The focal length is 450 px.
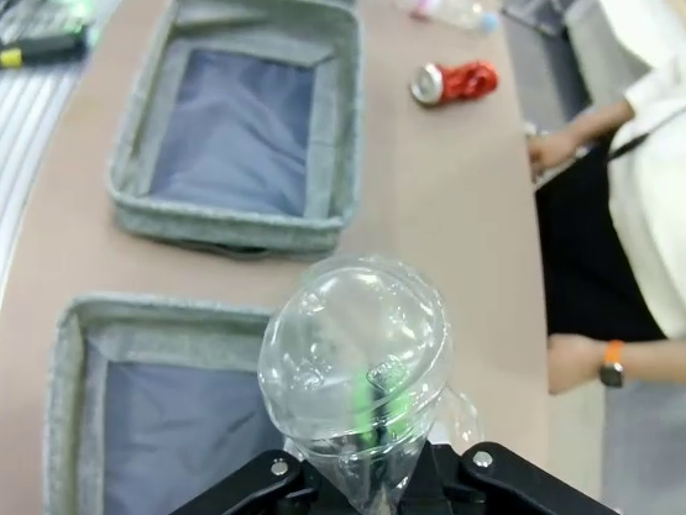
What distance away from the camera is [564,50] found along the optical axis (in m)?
2.443

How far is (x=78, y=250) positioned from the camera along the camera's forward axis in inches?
15.19

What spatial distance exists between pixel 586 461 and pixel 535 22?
2.484 m

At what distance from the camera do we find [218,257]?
0.425 meters

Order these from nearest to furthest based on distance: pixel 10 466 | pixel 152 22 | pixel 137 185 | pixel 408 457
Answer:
pixel 408 457
pixel 10 466
pixel 137 185
pixel 152 22

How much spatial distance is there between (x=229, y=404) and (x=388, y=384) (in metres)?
0.313

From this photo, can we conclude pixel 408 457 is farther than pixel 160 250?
No

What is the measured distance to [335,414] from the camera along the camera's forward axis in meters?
0.095

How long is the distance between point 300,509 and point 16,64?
0.803 meters

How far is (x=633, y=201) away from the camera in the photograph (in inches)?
19.68

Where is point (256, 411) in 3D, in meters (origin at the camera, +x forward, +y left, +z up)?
(0.377, 0.076, -0.134)

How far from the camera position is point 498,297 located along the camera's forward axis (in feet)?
1.661

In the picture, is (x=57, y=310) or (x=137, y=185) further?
(x=137, y=185)

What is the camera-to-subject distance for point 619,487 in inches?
51.56

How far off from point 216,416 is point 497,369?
30.0cm

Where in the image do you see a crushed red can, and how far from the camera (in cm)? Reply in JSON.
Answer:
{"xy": [456, 79], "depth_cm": 55.0}

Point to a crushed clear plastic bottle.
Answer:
(356, 360)

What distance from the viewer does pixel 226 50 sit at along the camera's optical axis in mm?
502

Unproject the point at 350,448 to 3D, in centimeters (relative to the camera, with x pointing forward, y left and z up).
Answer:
(9.1, -0.1, -4.1)
